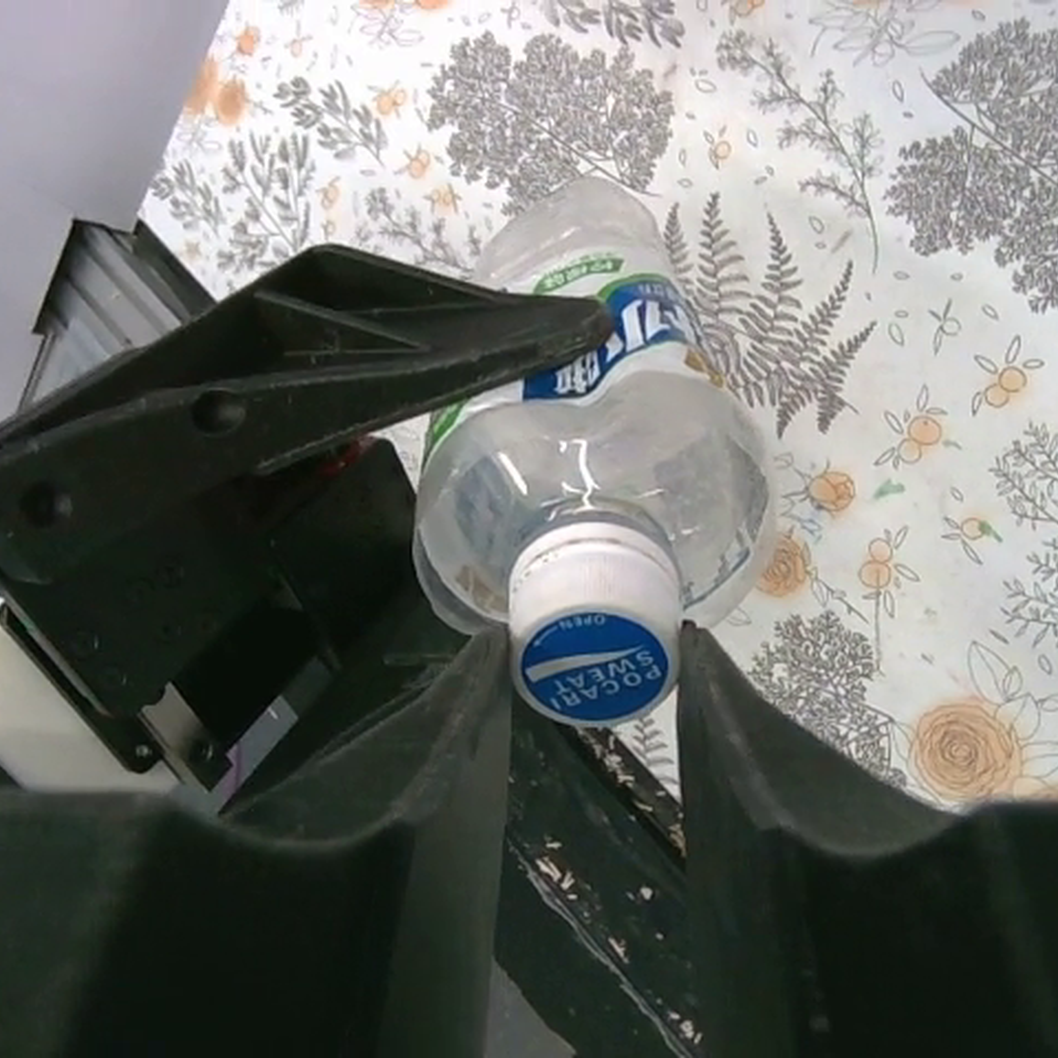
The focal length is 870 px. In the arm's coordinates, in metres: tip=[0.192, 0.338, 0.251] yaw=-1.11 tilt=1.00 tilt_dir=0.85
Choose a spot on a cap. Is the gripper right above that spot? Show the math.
Cap: at (594, 585)
Where the gripper would land: (598, 650)
Offset right in the image ≈ 0.004 m
Offset up in the image ≈ 0.012 m
Image right, in the arm's axes = (cos(yaw), sin(yaw)) = (cos(-1.11), sin(-1.11)) = (0.445, -0.896)
Image up, in the arm's axes = (-sin(yaw), cos(yaw)) = (0.896, 0.445)
Move = offset right × image right + offset up × image up = 0.004 × (0.445, -0.896) + 0.012 × (0.896, 0.445) = (0.013, 0.002) m
Goal = tip + move = (0.192, 0.338) + (0.013, 0.002) = (0.205, 0.340) m
Length of the move = √(0.013² + 0.002²) = 0.013 m
Lined up (within 0.02 m)? 0.013 < 0.02, so yes
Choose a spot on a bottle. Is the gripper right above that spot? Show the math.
Bottle: at (594, 508)
Where the gripper would land: (598, 650)
Offset right in the image ≈ -0.005 m
Offset up in the image ≈ 0.025 m
Image right, in the arm's axes = (cos(yaw), sin(yaw)) = (cos(-1.11), sin(-1.11)) = (0.445, -0.896)
Image up, in the arm's axes = (-sin(yaw), cos(yaw)) = (0.896, 0.445)
Move = offset right × image right + offset up × image up = -0.005 × (0.445, -0.896) + 0.025 × (0.896, 0.445) = (0.020, 0.016) m
Goal = tip + move = (0.192, 0.338) + (0.020, 0.016) = (0.212, 0.354) m
Length of the move = √(0.020² + 0.016²) = 0.026 m
Lined up (within 0.02 m)? 0.026 ≥ 0.02, so no
